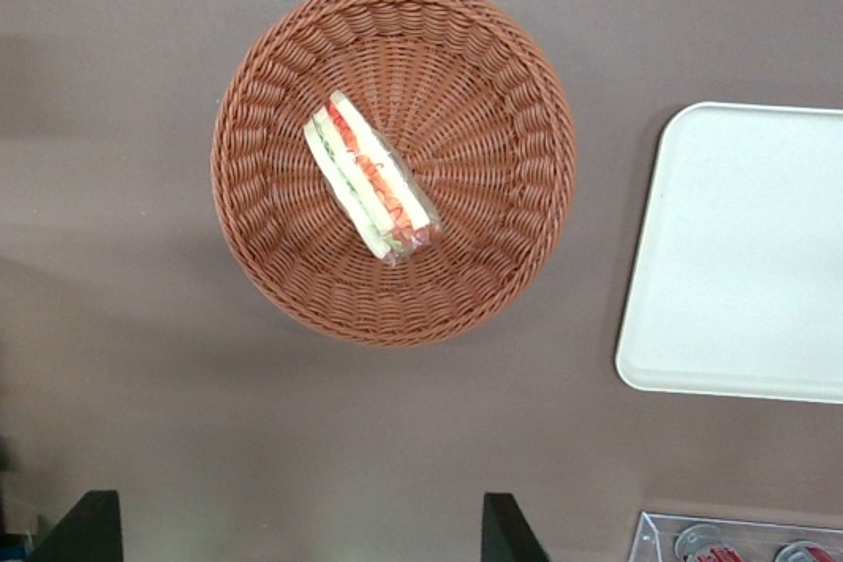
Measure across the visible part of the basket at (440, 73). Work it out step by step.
True size ≈ 28.7 cm
Edge pixels: (212, 161), (573, 161)
Size in the image = 573 - 212 = 361 px
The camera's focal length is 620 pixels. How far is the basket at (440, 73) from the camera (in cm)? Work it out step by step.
Distance = focal length · true size / size in the image = 620 · 28.7 / 361 = 49.3 cm
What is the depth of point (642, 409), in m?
0.607
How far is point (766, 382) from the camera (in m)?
0.590
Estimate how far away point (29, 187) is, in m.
0.567
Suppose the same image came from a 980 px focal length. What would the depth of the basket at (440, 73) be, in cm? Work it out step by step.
Distance = focal length · true size / size in the image = 980 · 28.7 / 361 = 77.9 cm
